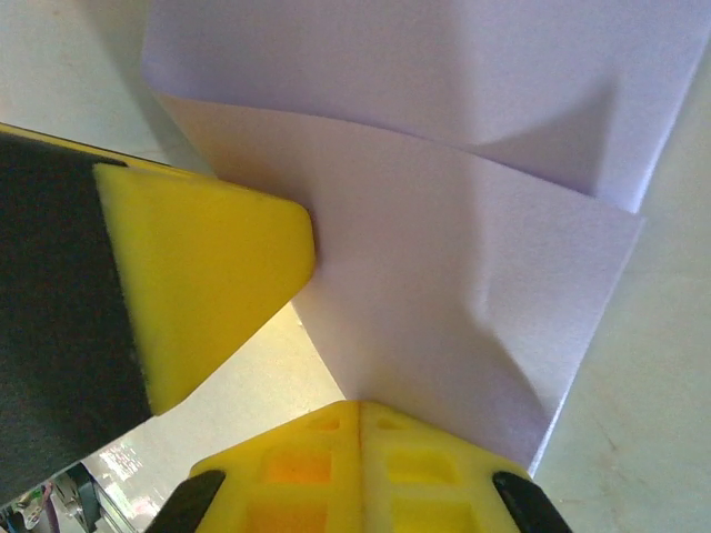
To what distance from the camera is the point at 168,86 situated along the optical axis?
0.331 ft

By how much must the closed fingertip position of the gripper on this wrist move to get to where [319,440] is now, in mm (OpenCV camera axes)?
(-7, -4, -21)

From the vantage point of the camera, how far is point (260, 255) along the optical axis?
0.07 meters

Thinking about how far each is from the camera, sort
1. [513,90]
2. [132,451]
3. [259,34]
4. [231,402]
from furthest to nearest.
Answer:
[132,451]
[231,402]
[259,34]
[513,90]

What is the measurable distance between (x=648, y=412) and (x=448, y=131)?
0.160 feet

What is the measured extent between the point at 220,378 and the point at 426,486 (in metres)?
0.09

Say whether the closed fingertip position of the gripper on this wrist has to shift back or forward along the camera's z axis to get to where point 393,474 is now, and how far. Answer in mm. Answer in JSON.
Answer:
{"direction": "back", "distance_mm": 23}

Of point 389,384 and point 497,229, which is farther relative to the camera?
point 389,384

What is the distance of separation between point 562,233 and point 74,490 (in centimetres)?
37.0

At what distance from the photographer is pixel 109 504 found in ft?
0.97

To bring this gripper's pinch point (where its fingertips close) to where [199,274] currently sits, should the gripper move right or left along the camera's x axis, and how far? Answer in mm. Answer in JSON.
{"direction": "left", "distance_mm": 23}

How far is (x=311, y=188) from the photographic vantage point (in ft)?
0.28

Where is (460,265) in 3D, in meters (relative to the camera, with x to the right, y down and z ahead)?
(0.017, 0.000, 0.071)

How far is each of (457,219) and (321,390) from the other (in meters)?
0.06

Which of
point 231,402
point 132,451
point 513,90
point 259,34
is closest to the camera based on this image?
point 513,90

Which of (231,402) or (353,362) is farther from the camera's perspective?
(231,402)

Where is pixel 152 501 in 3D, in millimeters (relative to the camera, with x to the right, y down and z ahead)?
(-106, 124, 229)

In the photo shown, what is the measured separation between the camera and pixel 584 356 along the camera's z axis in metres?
0.06

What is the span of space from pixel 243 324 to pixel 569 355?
50 mm

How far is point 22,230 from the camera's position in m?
0.04

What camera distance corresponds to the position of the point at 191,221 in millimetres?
59

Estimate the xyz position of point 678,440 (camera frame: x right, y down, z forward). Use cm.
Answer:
(4.4, 2.4, 5.9)

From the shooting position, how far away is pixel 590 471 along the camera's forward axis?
0.07 meters

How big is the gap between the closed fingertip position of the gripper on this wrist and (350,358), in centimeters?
1.4

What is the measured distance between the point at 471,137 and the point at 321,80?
2.9 centimetres

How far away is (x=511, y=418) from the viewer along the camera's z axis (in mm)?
74
